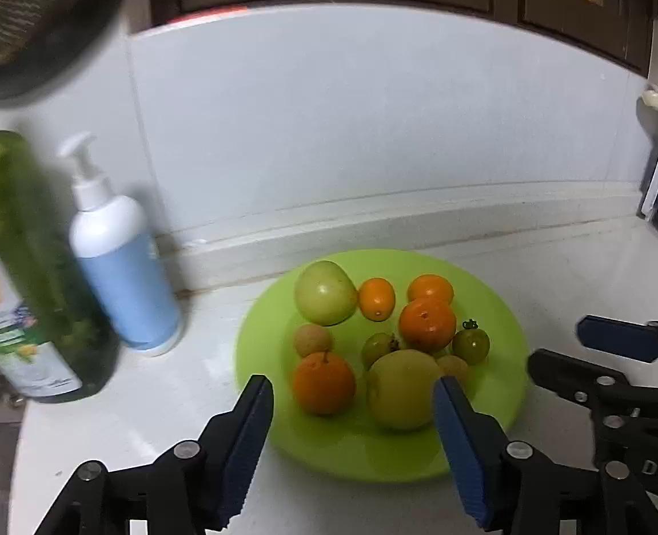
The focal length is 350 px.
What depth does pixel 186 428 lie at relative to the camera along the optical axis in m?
0.217

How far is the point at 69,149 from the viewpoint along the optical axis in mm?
162

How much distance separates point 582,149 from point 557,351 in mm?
299

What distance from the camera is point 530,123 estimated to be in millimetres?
329

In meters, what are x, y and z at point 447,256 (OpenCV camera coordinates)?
(0.127, -0.013, 0.362)

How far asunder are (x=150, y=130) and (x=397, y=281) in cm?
25.5

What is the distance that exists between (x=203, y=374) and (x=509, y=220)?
0.372 meters

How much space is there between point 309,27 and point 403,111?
0.380ft

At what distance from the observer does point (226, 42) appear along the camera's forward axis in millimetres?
227

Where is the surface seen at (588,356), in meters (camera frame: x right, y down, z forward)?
(0.227, 0.074, 0.239)

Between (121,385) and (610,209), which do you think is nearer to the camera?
(121,385)

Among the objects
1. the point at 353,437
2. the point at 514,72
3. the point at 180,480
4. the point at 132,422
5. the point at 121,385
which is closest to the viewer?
the point at 180,480

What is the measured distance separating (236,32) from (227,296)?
23.8 cm

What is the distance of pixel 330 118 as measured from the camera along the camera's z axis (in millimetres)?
286

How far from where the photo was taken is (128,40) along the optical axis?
0.200 meters

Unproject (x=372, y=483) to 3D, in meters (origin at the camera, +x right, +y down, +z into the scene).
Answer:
(0.025, 0.130, 0.182)

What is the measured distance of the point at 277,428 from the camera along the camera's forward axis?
0.198 m

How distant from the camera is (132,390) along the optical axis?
24.2 centimetres

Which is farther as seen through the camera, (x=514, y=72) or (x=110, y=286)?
(x=514, y=72)

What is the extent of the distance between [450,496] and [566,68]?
441 mm

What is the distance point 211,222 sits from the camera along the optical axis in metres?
0.317

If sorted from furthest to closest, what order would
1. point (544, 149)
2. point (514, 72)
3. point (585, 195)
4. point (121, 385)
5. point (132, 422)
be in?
point (585, 195) > point (544, 149) > point (514, 72) > point (121, 385) > point (132, 422)

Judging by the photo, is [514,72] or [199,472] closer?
[199,472]
